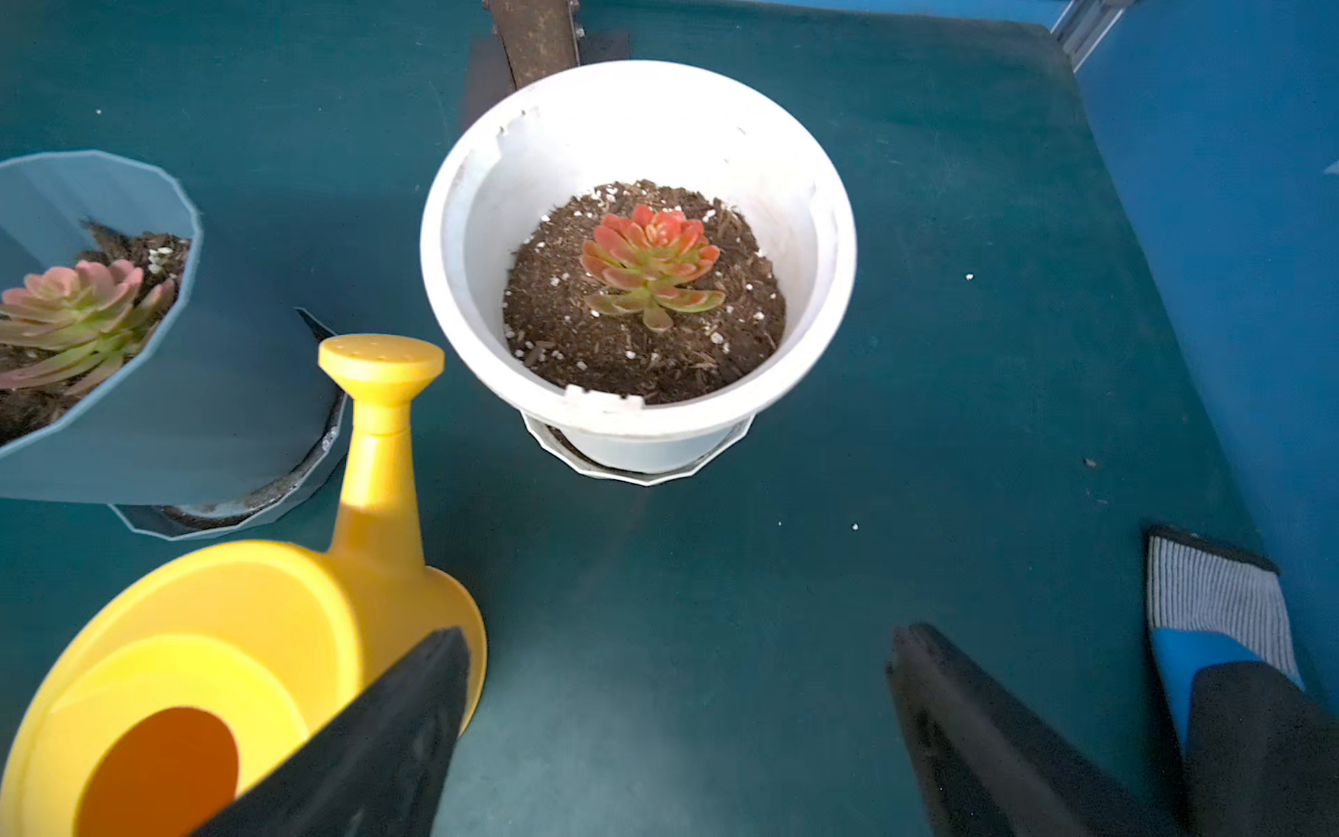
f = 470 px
(1) How wide is the white pot at column 621, row 120, so I know how far to open the claw? I need it in inches.
Solution: 6.7
(2) i need the depth for the blue pot at column 206, row 420
I need it in inches.
Solution: 8.4
(3) How far is the succulent at column 648, row 254 to the blue pot at column 206, row 420? I need it in inches.
Solution: 8.4
(4) How far does the camera sit from the succulent at column 648, row 254? I need it in inches.
Solution: 8.4
